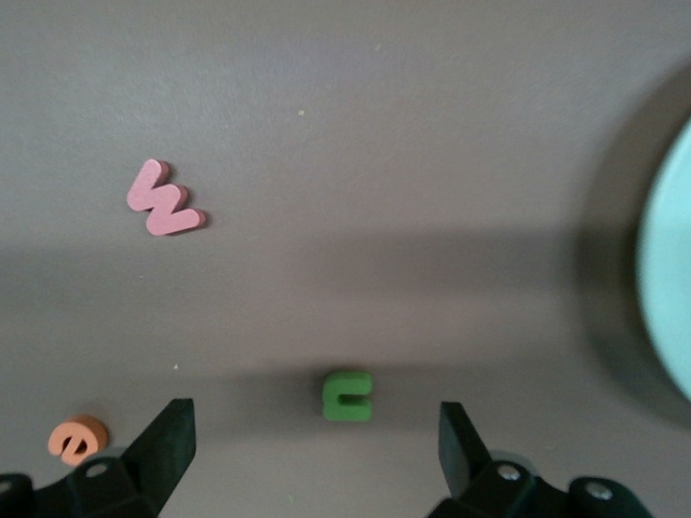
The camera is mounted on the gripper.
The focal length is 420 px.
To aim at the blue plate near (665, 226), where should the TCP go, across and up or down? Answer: Right by 14.7 centimetres / up by 7.3 centimetres
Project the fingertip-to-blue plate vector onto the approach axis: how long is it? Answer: 2.1 centimetres
